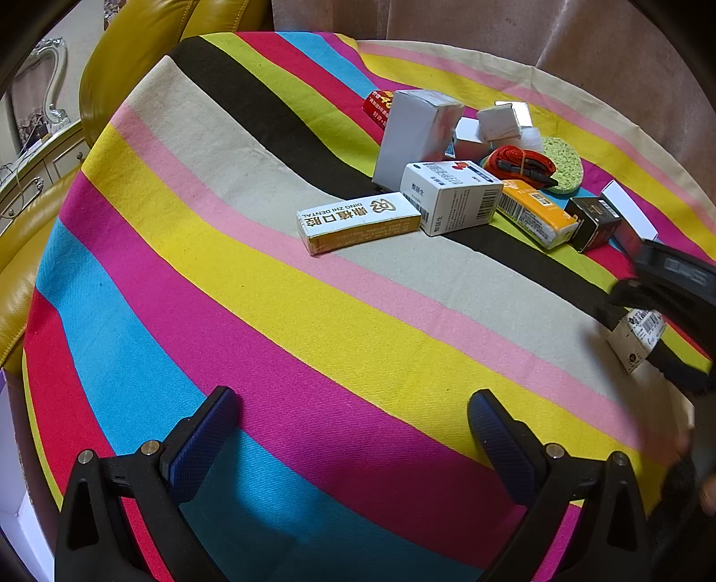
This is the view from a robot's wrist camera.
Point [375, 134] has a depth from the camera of 24.2 centimeters.
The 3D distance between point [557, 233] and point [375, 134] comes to 19.6 centimeters.
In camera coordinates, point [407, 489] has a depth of 9.0 centimeters.
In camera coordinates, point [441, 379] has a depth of 11.9 centimeters.
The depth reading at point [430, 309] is 14.3 centimeters.
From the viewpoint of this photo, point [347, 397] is 11.4 centimeters away.
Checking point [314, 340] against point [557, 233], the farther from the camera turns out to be point [557, 233].
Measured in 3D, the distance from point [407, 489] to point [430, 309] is 9.1 centimeters.
